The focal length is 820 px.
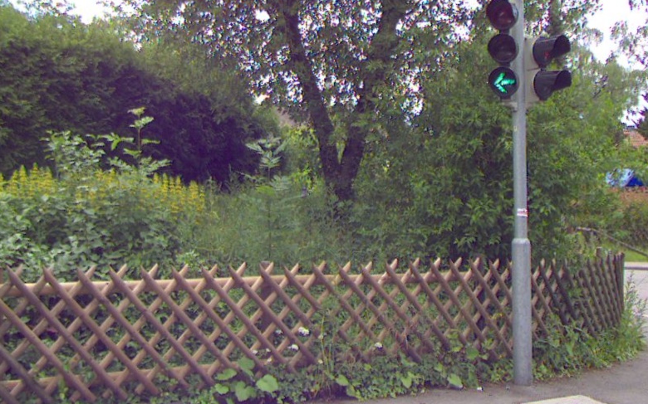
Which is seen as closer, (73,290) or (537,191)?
(73,290)

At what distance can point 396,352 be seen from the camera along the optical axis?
693cm

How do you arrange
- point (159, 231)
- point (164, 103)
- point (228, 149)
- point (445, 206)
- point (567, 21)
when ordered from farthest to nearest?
point (228, 149), point (164, 103), point (567, 21), point (445, 206), point (159, 231)

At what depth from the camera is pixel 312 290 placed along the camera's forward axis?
7.11m

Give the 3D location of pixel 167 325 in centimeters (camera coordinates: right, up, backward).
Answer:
(-124, -94, -637)

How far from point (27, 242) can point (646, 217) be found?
28728 mm

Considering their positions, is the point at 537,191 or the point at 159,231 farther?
the point at 537,191

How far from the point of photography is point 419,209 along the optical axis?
852 cm

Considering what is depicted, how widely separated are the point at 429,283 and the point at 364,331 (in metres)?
0.80

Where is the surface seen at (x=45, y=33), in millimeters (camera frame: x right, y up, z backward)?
(-3476, 2025, -9899)

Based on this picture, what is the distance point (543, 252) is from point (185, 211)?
4209 mm

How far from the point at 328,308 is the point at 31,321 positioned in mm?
2449

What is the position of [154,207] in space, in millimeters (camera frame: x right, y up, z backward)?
(-1427, -44, -6753)

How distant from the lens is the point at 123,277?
557 cm

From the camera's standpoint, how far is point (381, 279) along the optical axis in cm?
739

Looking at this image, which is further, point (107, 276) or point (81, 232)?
point (81, 232)

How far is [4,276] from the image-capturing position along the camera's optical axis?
501 centimetres

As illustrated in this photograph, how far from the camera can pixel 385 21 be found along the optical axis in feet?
30.4

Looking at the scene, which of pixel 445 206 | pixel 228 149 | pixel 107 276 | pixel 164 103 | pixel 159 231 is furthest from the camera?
pixel 228 149

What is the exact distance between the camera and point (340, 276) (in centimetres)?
665

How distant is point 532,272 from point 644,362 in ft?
4.49

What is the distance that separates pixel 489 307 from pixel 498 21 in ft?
7.84

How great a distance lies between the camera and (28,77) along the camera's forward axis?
957 cm
